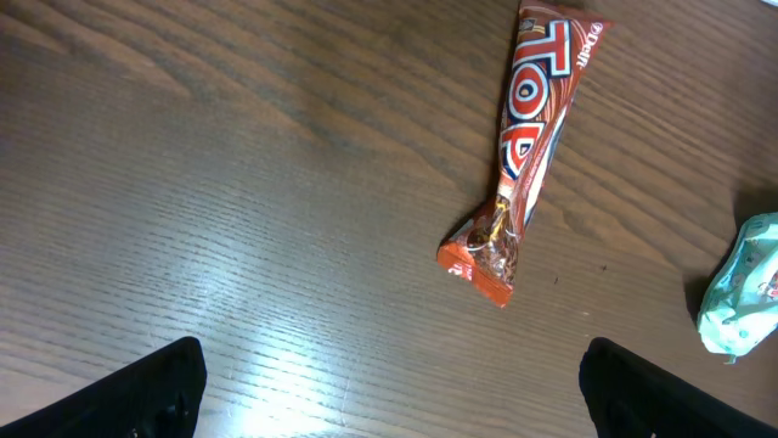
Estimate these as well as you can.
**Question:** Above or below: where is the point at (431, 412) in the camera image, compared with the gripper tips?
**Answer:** below

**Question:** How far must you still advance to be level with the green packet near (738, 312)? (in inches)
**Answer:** 6.2 inches

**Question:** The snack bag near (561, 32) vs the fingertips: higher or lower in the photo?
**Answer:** higher

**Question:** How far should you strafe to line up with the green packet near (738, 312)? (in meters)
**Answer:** 0.254 meters right

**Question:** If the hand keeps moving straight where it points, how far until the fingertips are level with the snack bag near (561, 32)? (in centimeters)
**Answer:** 16.7 centimeters

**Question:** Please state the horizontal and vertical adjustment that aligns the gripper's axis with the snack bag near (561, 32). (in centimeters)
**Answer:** 9.2 centimeters right; 7.0 centimeters up

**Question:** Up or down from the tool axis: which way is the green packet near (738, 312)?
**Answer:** down

